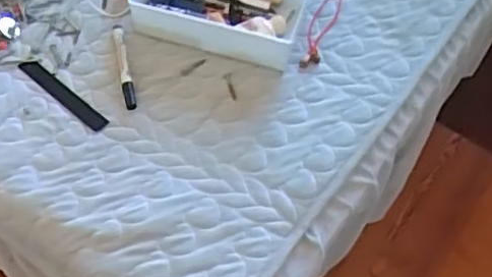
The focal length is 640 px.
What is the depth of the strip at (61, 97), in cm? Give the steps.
Edge pixels: (22, 62), (103, 129)
Actual size across the line of sight ≈ 13.7 cm
Size in pixels = √((103 − 22)² + (129 − 62)²) = 105 px
Depth = focal length × actual size / size in pixels = 640 × 13.7 / 105 = 83.5 cm
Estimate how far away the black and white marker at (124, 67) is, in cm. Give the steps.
Edge pixels: (115, 25), (132, 110)
Actual size across the line of sight ≈ 11.4 cm
Size in pixels = √((132 − 115)² + (110 − 25)²) = 87 px
Depth = focal length × actual size / size in pixels = 640 × 11.4 / 87 = 83.9 cm
